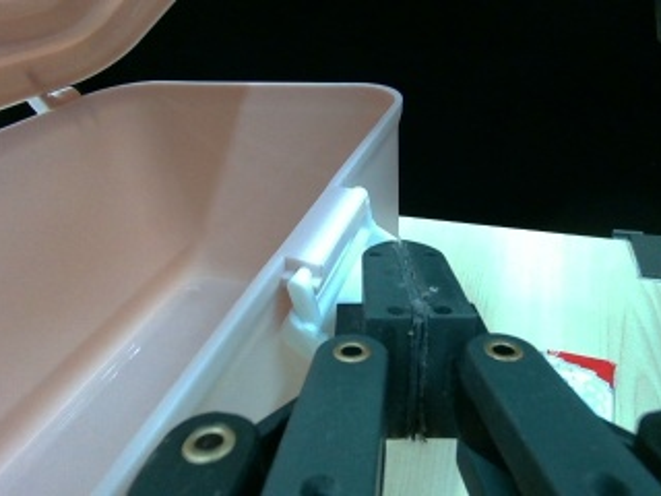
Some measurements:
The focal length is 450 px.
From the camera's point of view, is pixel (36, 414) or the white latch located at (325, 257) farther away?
Pixel (36, 414)
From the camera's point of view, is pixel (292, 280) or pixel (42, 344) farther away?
Pixel (42, 344)
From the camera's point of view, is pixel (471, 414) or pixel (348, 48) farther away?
Pixel (348, 48)
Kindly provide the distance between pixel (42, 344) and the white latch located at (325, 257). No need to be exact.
19 cm
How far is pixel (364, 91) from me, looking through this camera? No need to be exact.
19 cm
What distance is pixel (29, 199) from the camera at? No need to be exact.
20 cm
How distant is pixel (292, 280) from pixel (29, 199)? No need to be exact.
17 cm
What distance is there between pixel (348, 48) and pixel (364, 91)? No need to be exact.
57 cm
